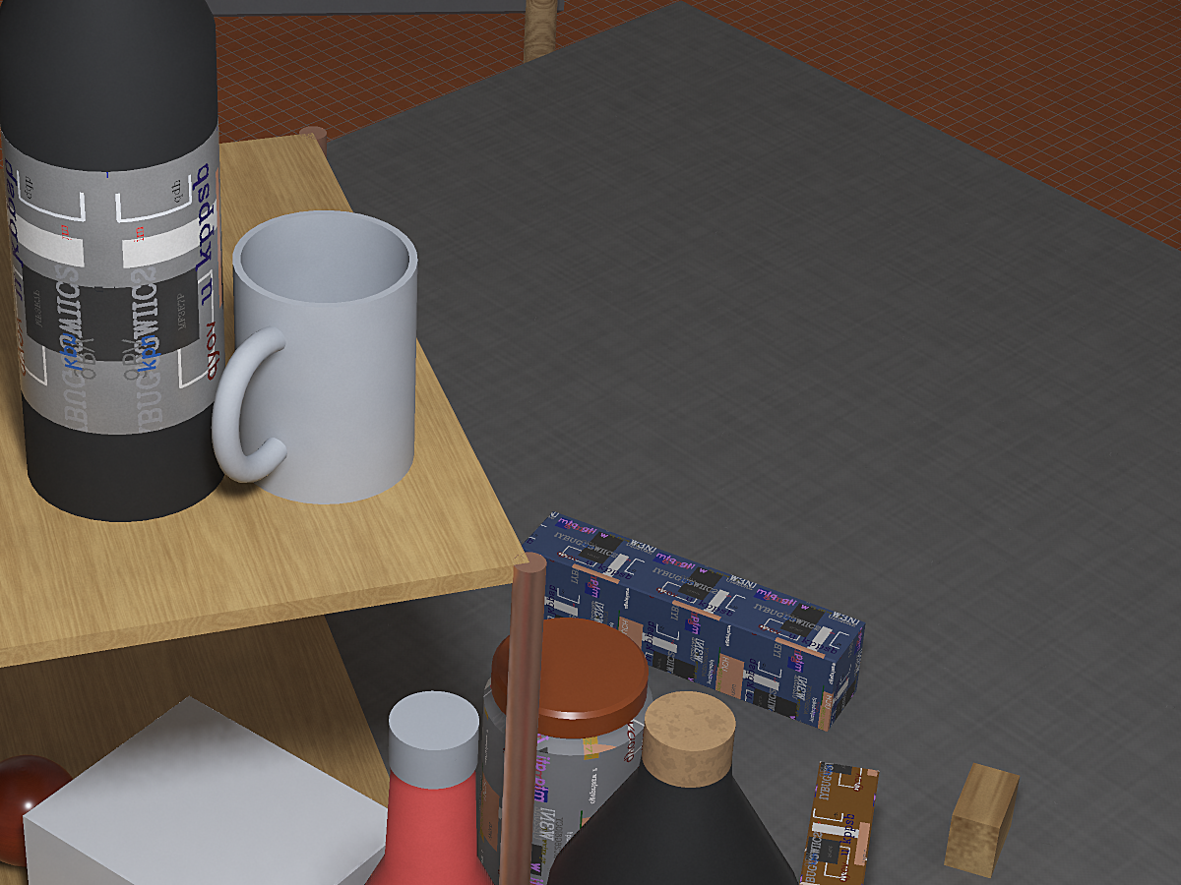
Test: the block at (981,820) width greater than 0.01 m?
1. No
2. Yes
Answer: 2
Estimate how far from the lens the mug is.
1. 1.53 m
2. 1.05 m
3. 2.25 m
4. 0.72 m
Answer: 2
Give me a length estimate for the mug.
1. 0.21 m
2. 0.06 m
3. 0.11 m
Answer: 3
Looking at this picture, how long is the block at (981,820)?
1. 0.09 m
2. 0.05 m
3. 0.18 m
Answer: 2
What's the 3D distance the block at (981,820) to the box at (704,620)?
1. 0.18 m
2. 0.11 m
Answer: 1
